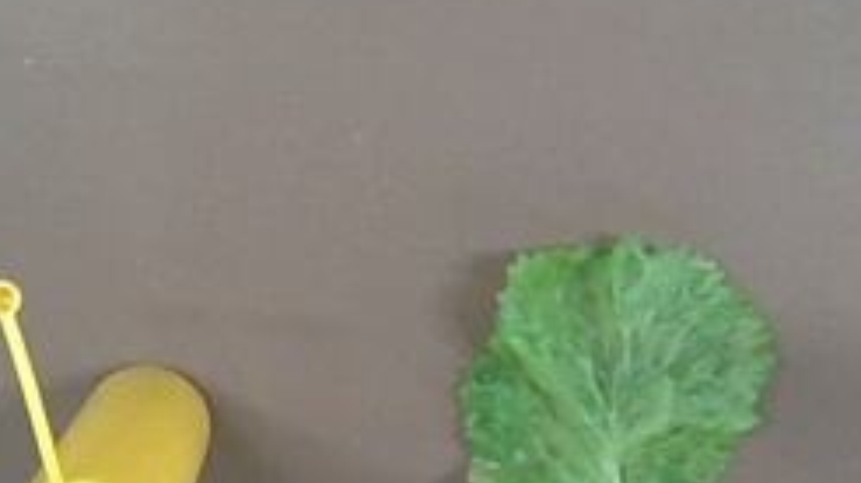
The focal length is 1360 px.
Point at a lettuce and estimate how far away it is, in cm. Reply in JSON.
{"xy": [607, 425], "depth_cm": 50.1}
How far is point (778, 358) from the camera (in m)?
0.52
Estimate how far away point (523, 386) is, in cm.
51.2
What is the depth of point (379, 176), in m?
0.50
